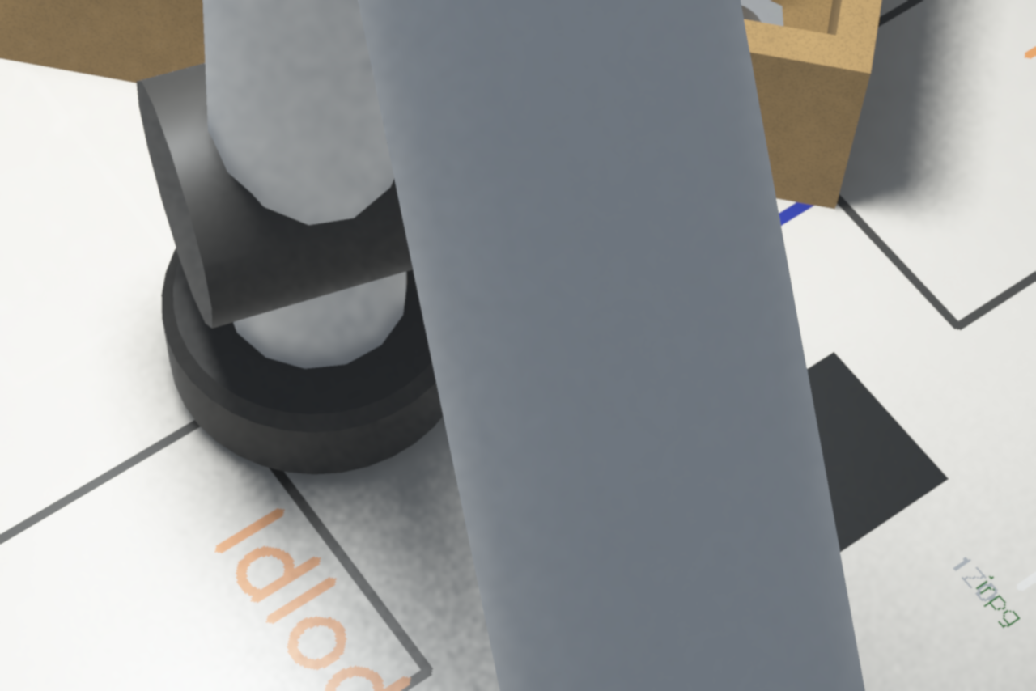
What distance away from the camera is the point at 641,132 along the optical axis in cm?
34.2

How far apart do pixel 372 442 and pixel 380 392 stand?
19 millimetres

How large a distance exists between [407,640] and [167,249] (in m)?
0.160

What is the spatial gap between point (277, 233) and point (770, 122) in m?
0.195

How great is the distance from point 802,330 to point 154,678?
0.772ft

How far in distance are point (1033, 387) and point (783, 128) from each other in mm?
116

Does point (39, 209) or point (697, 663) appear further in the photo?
point (39, 209)

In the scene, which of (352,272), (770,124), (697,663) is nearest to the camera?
(697,663)

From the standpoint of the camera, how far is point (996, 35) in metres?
0.859

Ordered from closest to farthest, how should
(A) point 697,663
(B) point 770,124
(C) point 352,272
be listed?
(A) point 697,663 < (C) point 352,272 < (B) point 770,124

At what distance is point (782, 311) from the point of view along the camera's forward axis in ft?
1.183

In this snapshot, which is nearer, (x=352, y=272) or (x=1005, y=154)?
(x=352, y=272)

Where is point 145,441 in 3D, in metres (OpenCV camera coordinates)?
(-0.116, 0.030, 0.765)

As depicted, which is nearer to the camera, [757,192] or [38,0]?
[757,192]

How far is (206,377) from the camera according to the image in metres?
0.738

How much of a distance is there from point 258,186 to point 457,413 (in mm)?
298

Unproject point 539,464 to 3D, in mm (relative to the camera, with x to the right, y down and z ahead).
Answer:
(3, 17, 352)

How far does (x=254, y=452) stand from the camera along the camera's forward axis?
2.467 feet

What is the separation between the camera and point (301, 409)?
0.733 m

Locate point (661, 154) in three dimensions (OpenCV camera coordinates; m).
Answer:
(0.020, -0.027, 0.343)

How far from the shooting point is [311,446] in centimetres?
74.1

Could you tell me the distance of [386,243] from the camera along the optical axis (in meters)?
0.678

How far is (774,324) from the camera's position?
1.173ft
